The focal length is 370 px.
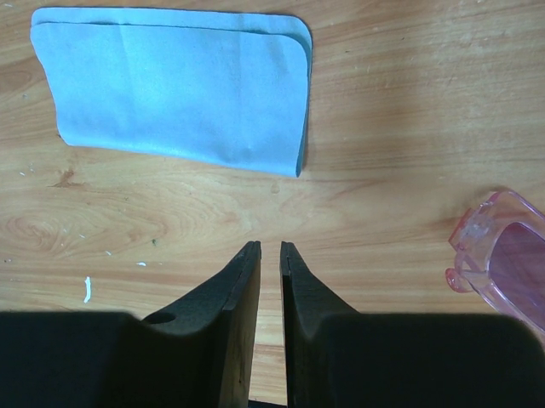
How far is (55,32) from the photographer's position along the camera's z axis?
7.03 inches

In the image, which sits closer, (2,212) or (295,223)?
(295,223)

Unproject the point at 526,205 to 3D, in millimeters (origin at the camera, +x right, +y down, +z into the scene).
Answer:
(106, 1, 148)

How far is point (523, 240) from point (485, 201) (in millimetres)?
27

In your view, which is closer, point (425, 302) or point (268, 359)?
point (425, 302)

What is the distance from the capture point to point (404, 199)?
0.17m

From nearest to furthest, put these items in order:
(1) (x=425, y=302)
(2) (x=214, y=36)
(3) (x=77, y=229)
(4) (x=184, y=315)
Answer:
(4) (x=184, y=315), (2) (x=214, y=36), (1) (x=425, y=302), (3) (x=77, y=229)

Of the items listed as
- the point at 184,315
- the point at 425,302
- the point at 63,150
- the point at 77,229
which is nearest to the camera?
the point at 184,315

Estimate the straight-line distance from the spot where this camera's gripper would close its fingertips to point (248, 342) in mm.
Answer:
48

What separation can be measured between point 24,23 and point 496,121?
22.3cm

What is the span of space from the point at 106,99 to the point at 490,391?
0.664 ft

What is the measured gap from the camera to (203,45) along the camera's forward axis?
159 millimetres

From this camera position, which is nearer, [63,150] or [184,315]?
[184,315]

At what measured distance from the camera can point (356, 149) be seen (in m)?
0.16

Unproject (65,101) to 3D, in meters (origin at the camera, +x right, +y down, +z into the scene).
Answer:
(-0.111, -0.055, 0.199)

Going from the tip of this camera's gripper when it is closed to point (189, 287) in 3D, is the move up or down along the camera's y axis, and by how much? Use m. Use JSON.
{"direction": "down", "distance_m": 0.037}

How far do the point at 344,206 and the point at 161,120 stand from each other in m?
0.10

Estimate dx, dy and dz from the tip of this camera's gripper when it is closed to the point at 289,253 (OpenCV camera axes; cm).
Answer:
(0.7, -0.1, -2.3)

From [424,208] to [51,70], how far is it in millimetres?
199

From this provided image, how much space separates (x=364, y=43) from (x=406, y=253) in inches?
3.97

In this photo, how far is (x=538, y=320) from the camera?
0.478 feet

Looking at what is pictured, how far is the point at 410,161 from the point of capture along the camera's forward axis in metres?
0.16

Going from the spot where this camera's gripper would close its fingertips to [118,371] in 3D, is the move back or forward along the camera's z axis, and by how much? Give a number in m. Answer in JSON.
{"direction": "back", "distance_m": 0.116}

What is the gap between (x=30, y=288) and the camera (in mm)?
312

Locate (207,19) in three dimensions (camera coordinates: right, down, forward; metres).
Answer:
(-0.027, -0.078, 0.154)

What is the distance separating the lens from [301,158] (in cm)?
17.2

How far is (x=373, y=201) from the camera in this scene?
0.564ft
